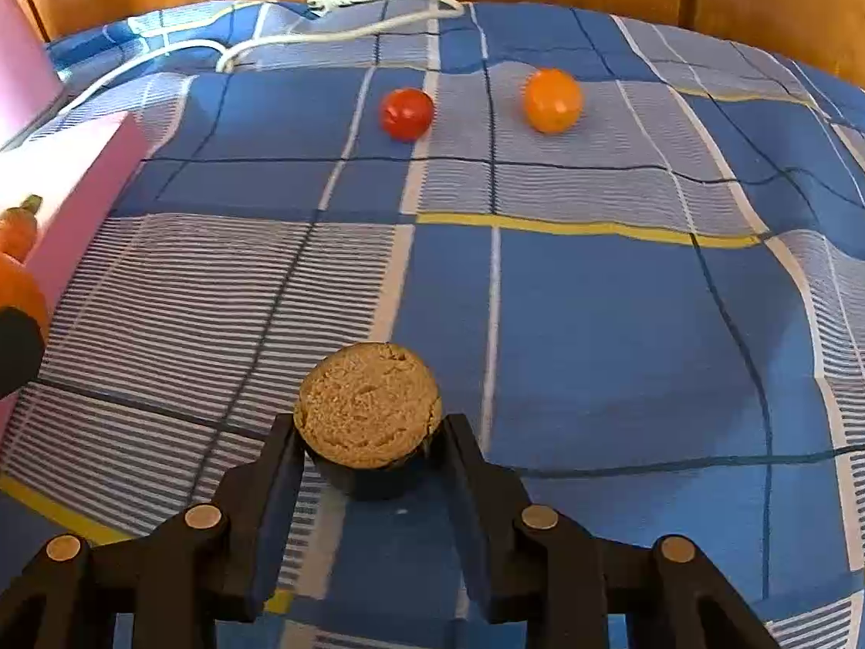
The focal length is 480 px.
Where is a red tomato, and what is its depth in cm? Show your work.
Location: (407, 113)
Endpoints: (378, 115), (434, 115)
Apparent size = 434 - 378 = 56 px
Physical size ≈ 2.8 cm
Distance = focal length * physical size / apparent size = 480 * 2.8 / 56 = 24.0 cm
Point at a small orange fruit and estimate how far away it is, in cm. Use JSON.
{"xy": [552, 100], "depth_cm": 21.4}
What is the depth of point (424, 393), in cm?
10.5
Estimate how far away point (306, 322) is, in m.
0.166
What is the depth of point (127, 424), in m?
0.145
